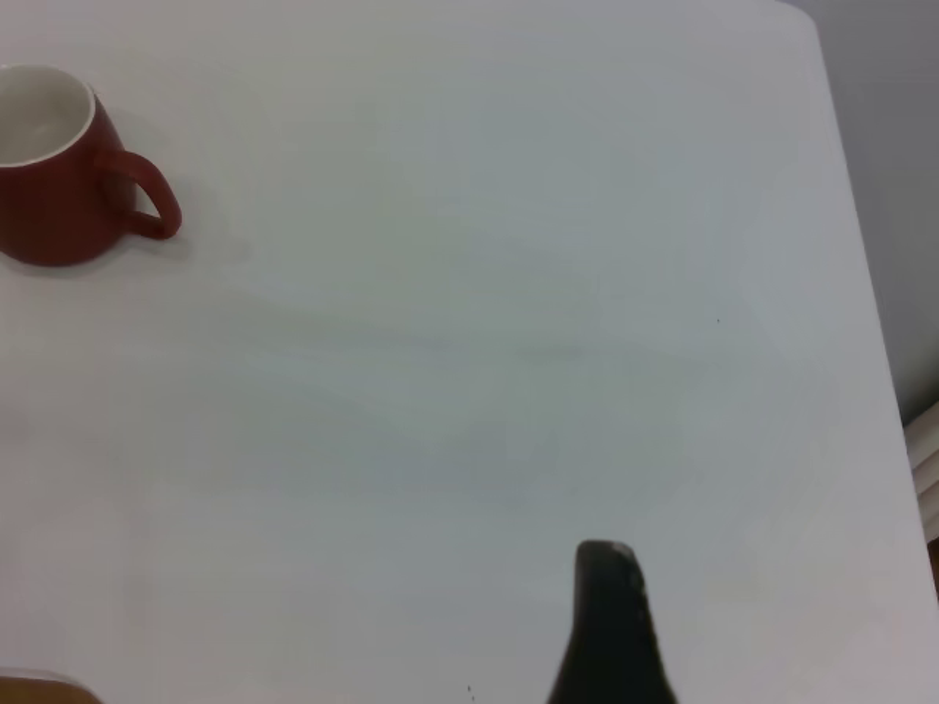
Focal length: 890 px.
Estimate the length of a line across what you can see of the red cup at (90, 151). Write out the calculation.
Physical size ~ 10.2 cm
Edges: (90, 88), (90, 260)
Size in pixels = 260 - 88 = 172 px
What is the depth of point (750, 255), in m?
0.596
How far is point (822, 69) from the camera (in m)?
0.691
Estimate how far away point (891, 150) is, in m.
0.813
